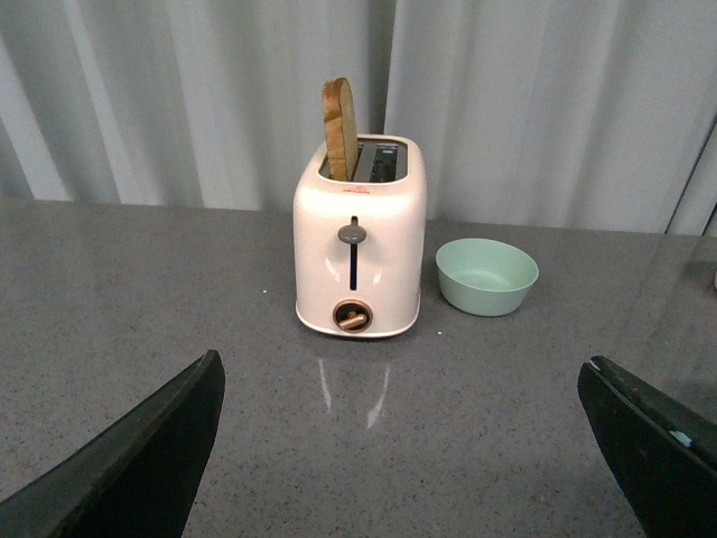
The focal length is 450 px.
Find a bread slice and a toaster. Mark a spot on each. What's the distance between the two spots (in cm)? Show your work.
Bread slice: pixel (340, 118), depth ≈ 42.4 cm
Toaster: pixel (360, 229), depth ≈ 38.1 cm
Difference across the image ≈ 11.2 cm
Depth difference = 42.4 - 38.1 = 4.3 cm
Straight-line distance = √(difference across the image² + depth difference²) = √(11.2² + 4.3²) = 12.0 cm
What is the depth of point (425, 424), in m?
0.384
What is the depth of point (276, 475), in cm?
33.9
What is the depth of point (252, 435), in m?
0.369
